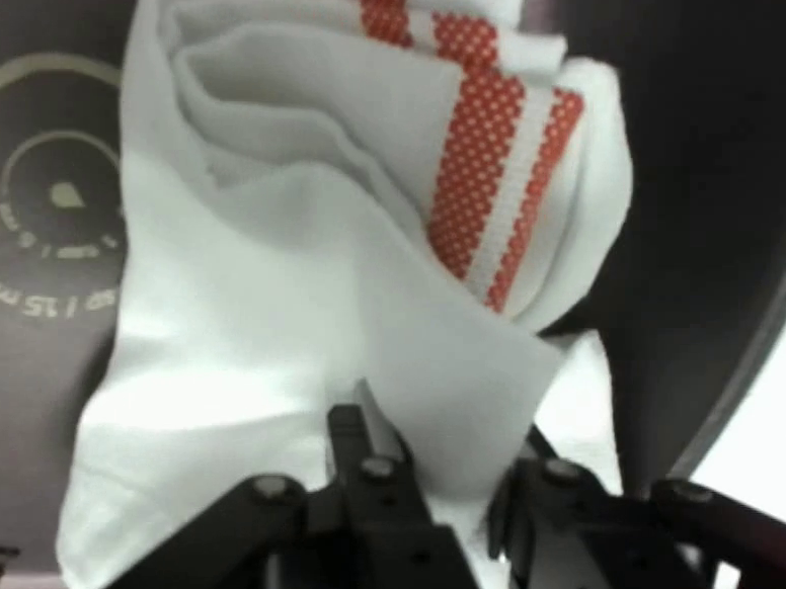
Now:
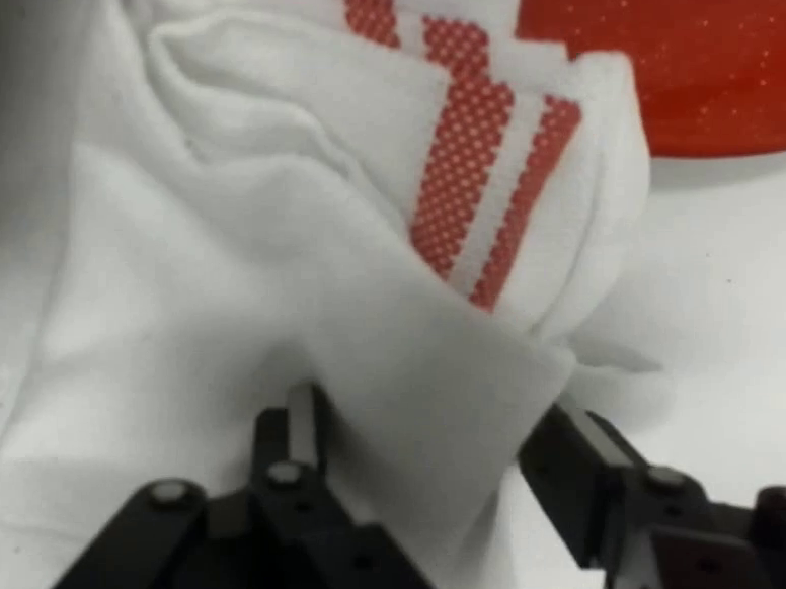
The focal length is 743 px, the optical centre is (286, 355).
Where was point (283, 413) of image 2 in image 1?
moved
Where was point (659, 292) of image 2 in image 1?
out of view
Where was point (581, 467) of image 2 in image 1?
on the gripper
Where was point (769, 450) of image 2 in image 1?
out of view
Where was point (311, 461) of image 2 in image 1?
on the gripper
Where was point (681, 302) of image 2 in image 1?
out of view
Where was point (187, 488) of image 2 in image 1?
on the gripper
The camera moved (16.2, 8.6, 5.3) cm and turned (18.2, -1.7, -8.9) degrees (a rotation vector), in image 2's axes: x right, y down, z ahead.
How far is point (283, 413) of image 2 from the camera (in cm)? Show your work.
Match in image 1: it moved, so can't triangulate
Depth ≈ 15.6 cm
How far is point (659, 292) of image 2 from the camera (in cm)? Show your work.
Match in image 1: out of view, so can't triangulate
Depth ≈ 18.6 cm
